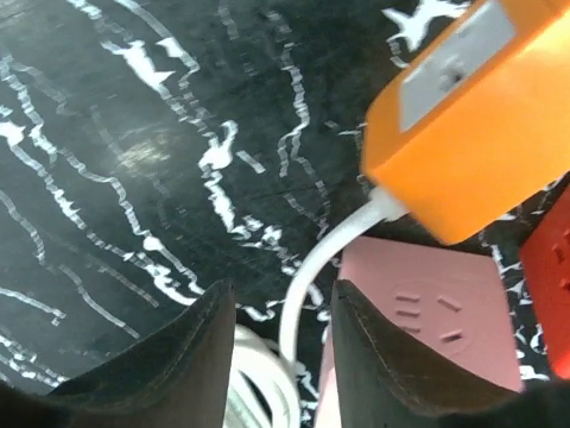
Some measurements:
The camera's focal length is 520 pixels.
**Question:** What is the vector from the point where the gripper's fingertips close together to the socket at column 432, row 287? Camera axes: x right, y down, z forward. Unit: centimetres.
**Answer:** [5.1, 0.3, 2.7]

